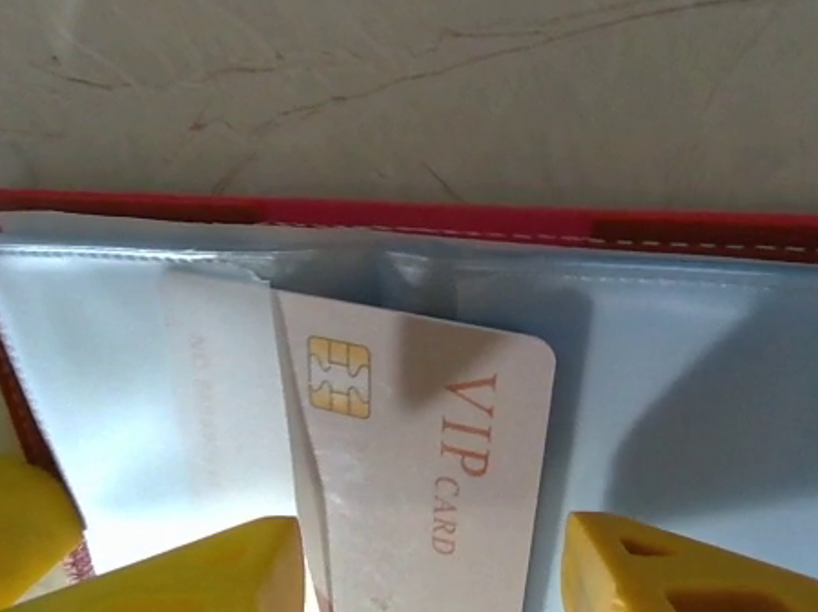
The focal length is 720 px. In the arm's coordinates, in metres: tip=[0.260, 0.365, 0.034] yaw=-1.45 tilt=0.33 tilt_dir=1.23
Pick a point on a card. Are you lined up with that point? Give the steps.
Card: at (418, 414)
Spot straight below the gripper: (447, 518)
Gap right in the picture ≈ -0.004 m
Gap up in the picture ≈ 0.017 m
Picture right, in the arm's axes = (cos(yaw), sin(yaw)) = (cos(-1.45), sin(-1.45)) = (0.121, -0.993)
Picture up, in the arm's axes = (-sin(yaw), cos(yaw)) = (0.993, 0.121)
Move = gap right · picture right + gap up · picture up = -0.004 · (0.121, -0.993) + 0.017 · (0.993, 0.121) = (0.016, 0.006) m
Goal = tip + move = (0.260, 0.365) + (0.016, 0.006) = (0.276, 0.371) m
Length of the move = √(0.016² + 0.006²) = 0.017 m
Lined up (within 0.02 m)? 0.017 < 0.02, so yes
